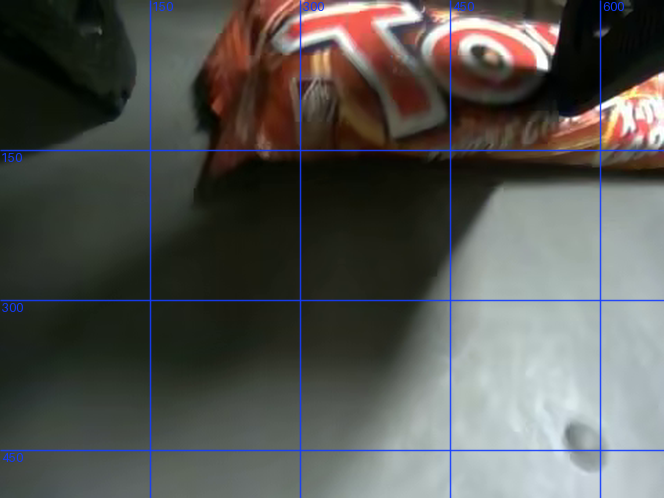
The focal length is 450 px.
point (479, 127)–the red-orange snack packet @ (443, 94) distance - 10 mm
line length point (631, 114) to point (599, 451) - 77 mm
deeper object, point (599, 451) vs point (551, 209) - point (551, 209)
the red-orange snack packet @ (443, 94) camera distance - 86 mm
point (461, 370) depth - 71 mm
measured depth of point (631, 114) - 102 mm
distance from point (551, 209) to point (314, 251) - 55 mm
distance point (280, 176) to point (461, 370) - 49 mm
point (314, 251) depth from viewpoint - 81 mm
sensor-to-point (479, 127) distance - 89 mm
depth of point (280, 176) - 89 mm
